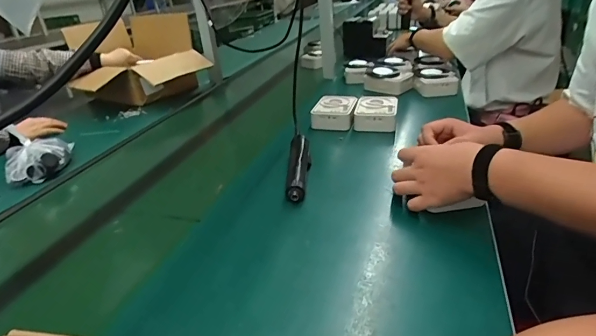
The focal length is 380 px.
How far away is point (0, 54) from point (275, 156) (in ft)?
3.13

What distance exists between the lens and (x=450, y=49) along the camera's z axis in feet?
3.55

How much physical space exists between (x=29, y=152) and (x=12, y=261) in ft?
0.75

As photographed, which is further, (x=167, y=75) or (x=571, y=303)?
(x=167, y=75)

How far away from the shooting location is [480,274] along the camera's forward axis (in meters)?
0.51

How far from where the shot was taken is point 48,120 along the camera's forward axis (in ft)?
3.56

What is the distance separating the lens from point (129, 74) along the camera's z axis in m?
1.20

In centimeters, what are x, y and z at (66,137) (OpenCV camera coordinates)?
(-66.0, -8.7, 108.8)

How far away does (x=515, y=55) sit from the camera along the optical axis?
1060 millimetres

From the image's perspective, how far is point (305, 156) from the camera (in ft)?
2.38

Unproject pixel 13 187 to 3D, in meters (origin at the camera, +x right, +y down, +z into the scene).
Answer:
(-0.584, 0.040, 0.783)

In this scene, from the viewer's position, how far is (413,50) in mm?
1336

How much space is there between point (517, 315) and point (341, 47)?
1.20 meters

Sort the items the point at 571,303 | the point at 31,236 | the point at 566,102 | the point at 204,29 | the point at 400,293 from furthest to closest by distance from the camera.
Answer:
the point at 204,29 > the point at 31,236 > the point at 566,102 > the point at 571,303 > the point at 400,293

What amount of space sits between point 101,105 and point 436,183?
1.14 metres

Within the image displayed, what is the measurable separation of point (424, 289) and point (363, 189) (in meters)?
0.19

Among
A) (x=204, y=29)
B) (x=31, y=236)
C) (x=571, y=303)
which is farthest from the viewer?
(x=204, y=29)

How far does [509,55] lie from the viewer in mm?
1069

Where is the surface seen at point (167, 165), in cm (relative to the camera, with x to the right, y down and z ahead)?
(-27.9, -0.6, 81.6)

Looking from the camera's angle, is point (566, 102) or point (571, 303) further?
point (566, 102)

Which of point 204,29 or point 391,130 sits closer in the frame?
point 391,130

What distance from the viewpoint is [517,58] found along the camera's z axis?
1060mm

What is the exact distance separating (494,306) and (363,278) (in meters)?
0.16
